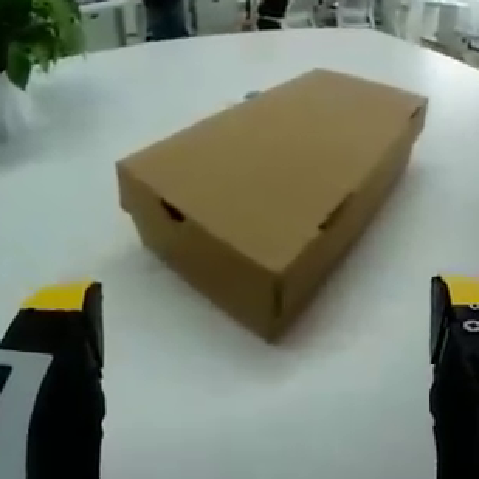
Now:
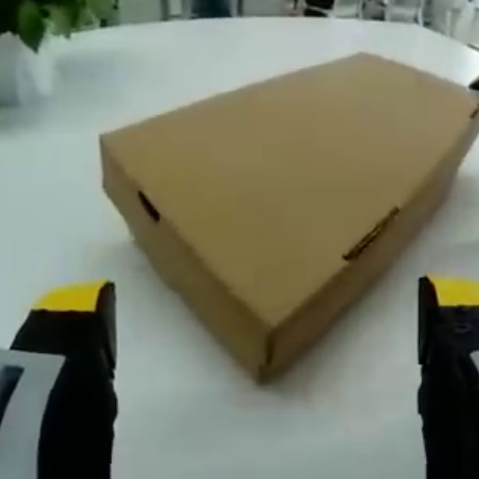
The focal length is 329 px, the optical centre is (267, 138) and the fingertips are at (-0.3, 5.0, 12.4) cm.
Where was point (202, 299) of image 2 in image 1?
[216, 279]
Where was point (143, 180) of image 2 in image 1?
[163, 191]
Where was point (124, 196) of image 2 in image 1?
[142, 208]
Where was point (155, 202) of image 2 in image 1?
[178, 206]
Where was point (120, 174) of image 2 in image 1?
[143, 191]
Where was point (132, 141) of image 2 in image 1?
[149, 164]
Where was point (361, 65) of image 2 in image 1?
[318, 82]
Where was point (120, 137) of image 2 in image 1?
[137, 161]
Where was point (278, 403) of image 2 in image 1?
[286, 356]
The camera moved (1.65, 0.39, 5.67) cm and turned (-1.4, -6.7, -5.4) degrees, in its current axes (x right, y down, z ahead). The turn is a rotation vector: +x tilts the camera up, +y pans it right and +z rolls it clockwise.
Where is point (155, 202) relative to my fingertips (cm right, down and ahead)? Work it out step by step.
Same point in image 1: (178, 206)
Lens distortion: small
Corrected for the turn = (178, 206) rotated by (1.4, 6.7, 5.4) degrees = (213, 189)
Shift in x = 213 - 155 = 58 px
Pixels from centre = 213 - 267 = -54 px
Depth = (focal length × move right - pixels from centre × move ahead) / shift = (329 × 1.65 - (-54) × 5.67) / 58 = (542.85 - (-306.18)) / 58 = 849.03 / 58 = 14.6 cm
Right of the camera ≈ -5.2 cm
Down from the camera ≈ 3.0 cm
Offset = (right, down, depth) - fingertips = (-5.2, 3.0, 14.6) - (-0.3, 5.0, 12.4) = (-4.9, -2.0, 2.2) cm
Between the fingers? no
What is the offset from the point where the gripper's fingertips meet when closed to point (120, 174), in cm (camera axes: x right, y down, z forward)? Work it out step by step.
Same point in image 1: (143, 191)
Lens distortion: large, but it has little effect on this depth
Corrected for the turn = (143, 191) rotated by (1.4, 6.7, 5.4) degrees = (182, 171)
Shift in x = 182 - 120 = 62 px
Pixels from centre = 182 - 267 = -85 px
Depth = (focal length × move right - pixels from centre × move ahead) / shift = (329 × 1.65 - (-85) × 5.67) / 62 = (542.85 - (-481.95)) / 62 = 1024.8 / 62 = 16.5 cm
Right of the camera ≈ -8.0 cm
Down from the camera ≈ 1.9 cm
Offset = (right, down, depth) - fingertips = (-8.0, 1.9, 16.5) - (-0.3, 5.0, 12.4) = (-7.7, -3.1, 4.1) cm
Between the fingers? no
